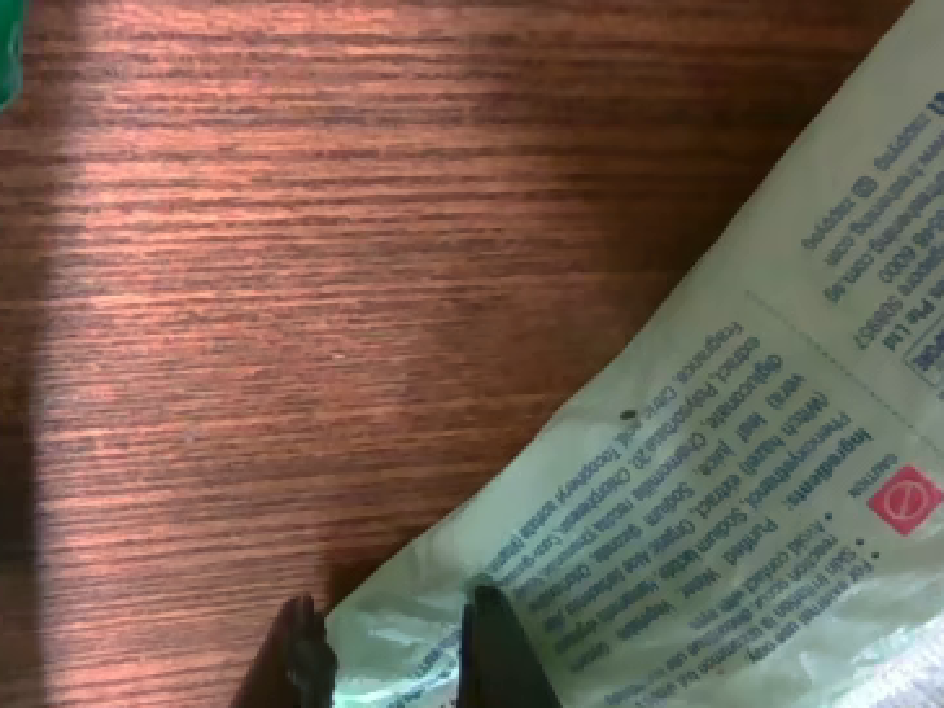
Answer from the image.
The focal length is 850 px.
**Question:** How should I move, left or right, to get my gripper in line with the packet near (807,527)?
**Answer:** right

